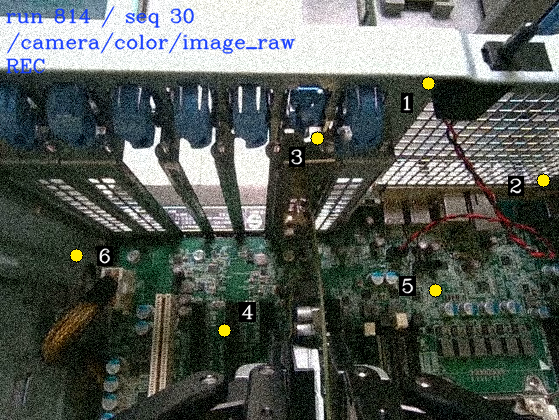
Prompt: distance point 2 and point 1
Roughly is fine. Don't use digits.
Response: fifteen centimetres

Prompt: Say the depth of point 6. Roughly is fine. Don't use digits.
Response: nineteen centimetres

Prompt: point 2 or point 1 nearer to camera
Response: point 1

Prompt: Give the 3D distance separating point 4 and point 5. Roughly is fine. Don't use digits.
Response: fourteen centimetres

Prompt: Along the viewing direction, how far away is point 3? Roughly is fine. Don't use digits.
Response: thirteen centimetres

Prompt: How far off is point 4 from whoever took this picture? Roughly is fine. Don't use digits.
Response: twenty-one centimetres

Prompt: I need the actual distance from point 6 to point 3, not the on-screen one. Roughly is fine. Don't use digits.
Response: fifteen centimetres

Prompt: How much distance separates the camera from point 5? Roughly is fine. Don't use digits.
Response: twenty-two centimetres

